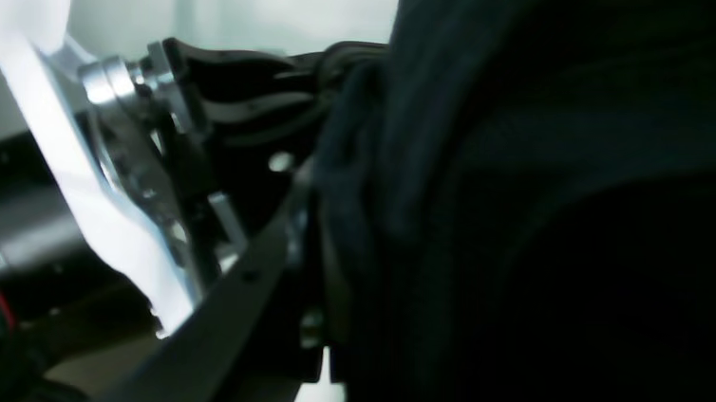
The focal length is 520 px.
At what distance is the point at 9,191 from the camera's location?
15.7cm

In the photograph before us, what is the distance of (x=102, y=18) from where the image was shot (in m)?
0.326

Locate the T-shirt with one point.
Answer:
(621,232)

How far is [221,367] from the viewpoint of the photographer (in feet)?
0.216

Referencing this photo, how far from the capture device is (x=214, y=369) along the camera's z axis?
0.215 feet

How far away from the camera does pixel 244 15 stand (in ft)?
0.838
